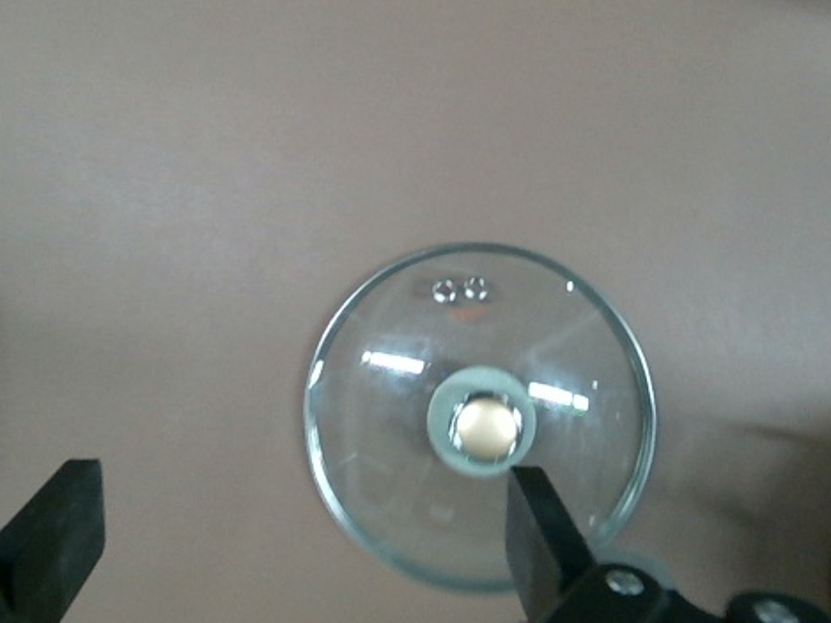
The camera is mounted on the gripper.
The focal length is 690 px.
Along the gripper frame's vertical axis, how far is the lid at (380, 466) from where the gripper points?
down 4.8 in

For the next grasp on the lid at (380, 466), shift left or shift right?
right

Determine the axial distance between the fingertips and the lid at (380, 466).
12.1 in

